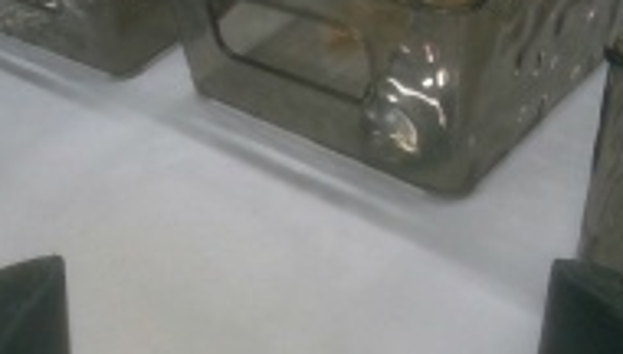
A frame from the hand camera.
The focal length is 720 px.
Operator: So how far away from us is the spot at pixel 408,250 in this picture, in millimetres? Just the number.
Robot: 253
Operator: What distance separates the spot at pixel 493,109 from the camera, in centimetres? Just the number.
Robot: 25.9
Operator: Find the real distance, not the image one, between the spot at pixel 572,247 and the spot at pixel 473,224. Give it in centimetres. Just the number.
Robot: 3.3
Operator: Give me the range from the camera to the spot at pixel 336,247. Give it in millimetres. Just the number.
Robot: 258
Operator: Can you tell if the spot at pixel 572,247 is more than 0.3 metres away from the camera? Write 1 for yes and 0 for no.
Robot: 0
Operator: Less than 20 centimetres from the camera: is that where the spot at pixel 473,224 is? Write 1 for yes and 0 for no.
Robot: 0
